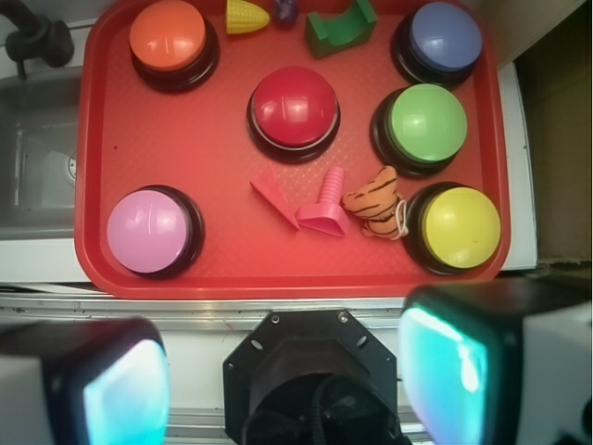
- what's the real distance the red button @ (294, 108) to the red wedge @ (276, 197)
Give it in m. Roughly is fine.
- My estimate is 0.08 meters.
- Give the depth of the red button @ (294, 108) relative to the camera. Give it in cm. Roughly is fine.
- 26 centimeters.
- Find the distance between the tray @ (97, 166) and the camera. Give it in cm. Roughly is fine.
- About 28 centimeters.
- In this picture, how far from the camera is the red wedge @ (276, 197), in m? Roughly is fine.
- Approximately 0.26 meters.
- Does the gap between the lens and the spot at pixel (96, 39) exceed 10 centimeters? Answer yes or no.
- yes
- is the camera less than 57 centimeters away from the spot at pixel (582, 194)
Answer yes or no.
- yes
